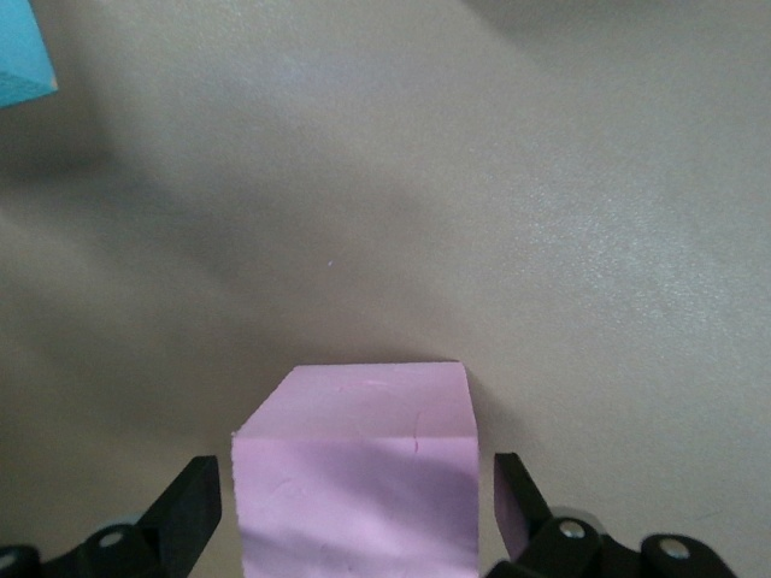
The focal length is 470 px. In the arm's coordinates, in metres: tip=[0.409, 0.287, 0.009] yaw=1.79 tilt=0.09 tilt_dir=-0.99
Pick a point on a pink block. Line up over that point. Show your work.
Pink block: at (355, 483)
Where the gripper would land: (357, 460)
Offset right in the image ≈ 0.006 m
Offset up in the image ≈ 0.017 m, ignoring height (the point only appears below the landing spot because of the viewpoint)
Image right, in the arm's axes = (cos(yaw), sin(yaw)) = (cos(1.79), sin(1.79)) = (-0.217, 0.976)
Image up, in the arm's axes = (-sin(yaw), cos(yaw)) = (-0.976, -0.217)
Move = offset right · image right + offset up · image up = 0.006 · (-0.217, 0.976) + 0.017 · (-0.976, -0.217) = (-0.018, 0.002) m
Target = tip + move = (0.409, 0.287) + (-0.018, 0.002) = (0.391, 0.289) m
Length of the move = √((-0.018)² + 0.002²) = 0.018 m
Lined up already (within 0.02 m)? 0.018 < 0.02, so yes
